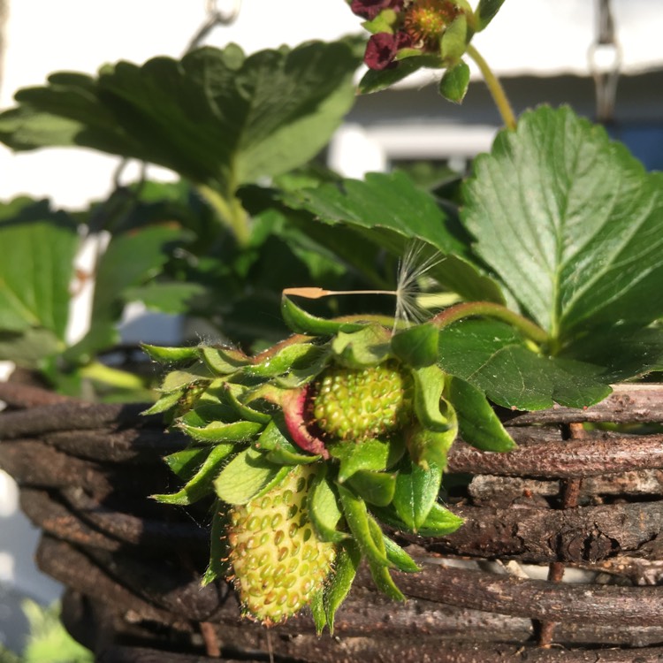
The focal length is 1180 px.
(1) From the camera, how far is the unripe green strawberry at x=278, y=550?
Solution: 17.2cm
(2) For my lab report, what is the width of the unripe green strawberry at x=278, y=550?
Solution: 1.5cm
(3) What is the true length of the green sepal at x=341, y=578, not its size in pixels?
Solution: 1.4cm
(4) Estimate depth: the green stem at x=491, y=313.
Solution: 20.2cm
